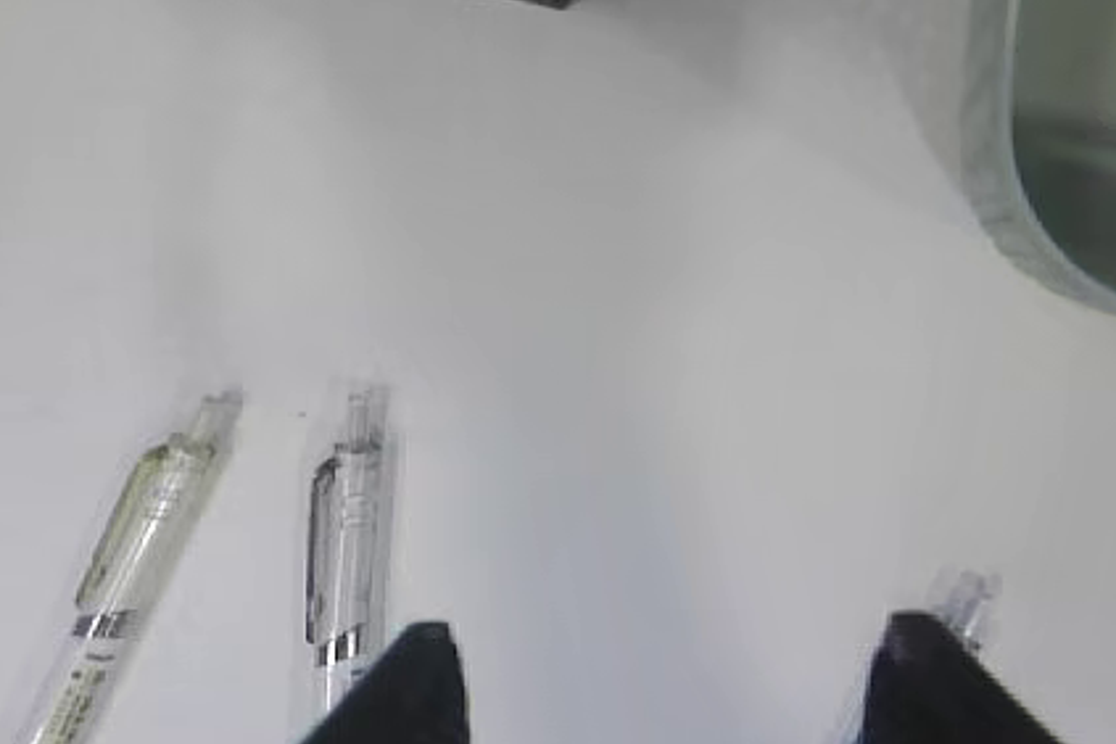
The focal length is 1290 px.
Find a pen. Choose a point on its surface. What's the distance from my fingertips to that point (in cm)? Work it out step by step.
Where the fingertips would meet: at (657, 653), depth ~ 12.1 cm
Pen: at (344, 510), depth ~ 30.2 cm
Ahead = object depth - fingertip depth = 30.2 - 12.1 = 18.1 cm
Right of the fingertips ~ -7.5 cm
Down from the fingertips ~ 0.4 cm
Straight-line distance = sqrt(ahead**2 + right**2 + down**2) = sqrt(18.1**2 + (-7.5)**2 + 0.4**2) = 19.6 cm
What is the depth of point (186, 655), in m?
0.314
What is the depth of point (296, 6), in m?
0.305
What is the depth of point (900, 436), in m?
0.305
